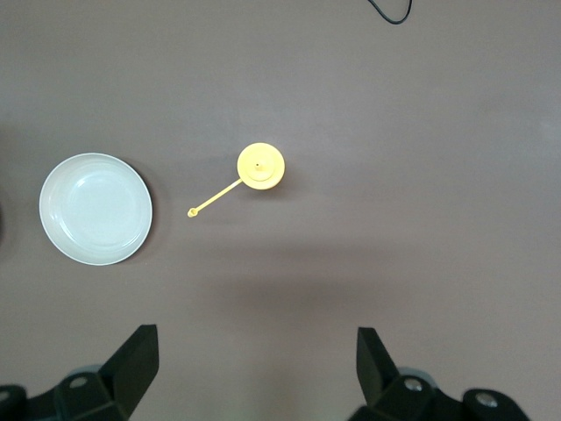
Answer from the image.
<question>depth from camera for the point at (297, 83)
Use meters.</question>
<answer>0.595 meters</answer>
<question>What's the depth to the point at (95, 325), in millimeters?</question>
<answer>640 millimeters</answer>
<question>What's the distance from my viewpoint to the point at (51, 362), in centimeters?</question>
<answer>64.7 centimeters</answer>
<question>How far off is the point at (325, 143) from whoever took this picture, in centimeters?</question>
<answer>60.6 centimeters</answer>
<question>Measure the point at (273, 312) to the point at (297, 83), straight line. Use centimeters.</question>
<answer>41.9 centimeters</answer>
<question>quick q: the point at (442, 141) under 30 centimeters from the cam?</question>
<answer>Nope</answer>
